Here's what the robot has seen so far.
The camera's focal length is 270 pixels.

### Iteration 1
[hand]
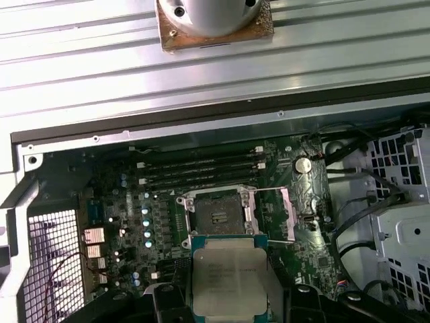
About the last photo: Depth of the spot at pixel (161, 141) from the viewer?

Somewhere near 0.30 m.


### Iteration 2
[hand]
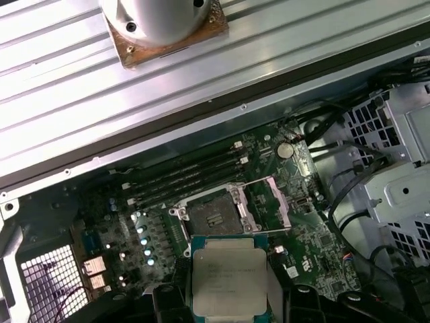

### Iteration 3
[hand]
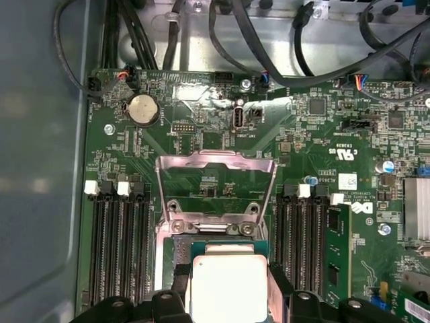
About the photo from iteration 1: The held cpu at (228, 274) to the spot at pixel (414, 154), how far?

It comes to 0.24 m.

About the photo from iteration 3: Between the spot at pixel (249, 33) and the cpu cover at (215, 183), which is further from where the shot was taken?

The cpu cover at (215, 183) is further.


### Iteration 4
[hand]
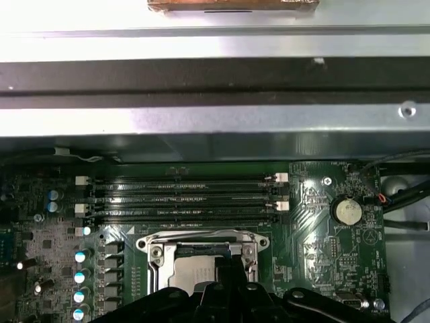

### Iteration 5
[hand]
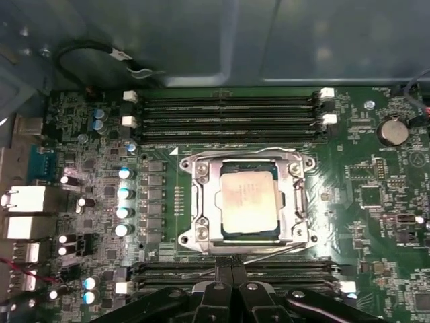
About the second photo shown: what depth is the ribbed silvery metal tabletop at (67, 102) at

About 0.37 m from the camera.

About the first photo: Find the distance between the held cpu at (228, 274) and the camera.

Roughly 0.15 m.

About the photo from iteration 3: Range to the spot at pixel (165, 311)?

0.09 m or so.

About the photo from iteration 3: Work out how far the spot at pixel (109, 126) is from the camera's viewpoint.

It's about 0.19 m away.

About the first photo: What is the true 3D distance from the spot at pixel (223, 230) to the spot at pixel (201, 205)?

0.04 m or so.

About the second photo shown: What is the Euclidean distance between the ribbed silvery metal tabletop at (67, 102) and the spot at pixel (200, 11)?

~0.22 m

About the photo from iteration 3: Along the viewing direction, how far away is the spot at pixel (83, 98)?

Looks like 0.18 m.

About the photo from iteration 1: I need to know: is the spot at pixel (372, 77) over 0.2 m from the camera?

yes

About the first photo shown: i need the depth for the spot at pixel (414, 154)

Roughly 0.27 m from the viewpoint.

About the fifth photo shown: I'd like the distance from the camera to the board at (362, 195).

I'd say 0.20 m.

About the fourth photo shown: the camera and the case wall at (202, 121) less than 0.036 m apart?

no

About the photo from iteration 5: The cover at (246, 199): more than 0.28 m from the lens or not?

no

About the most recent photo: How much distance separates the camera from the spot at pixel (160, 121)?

Around 0.21 m.

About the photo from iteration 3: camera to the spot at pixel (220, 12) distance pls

It's 0.20 m away.

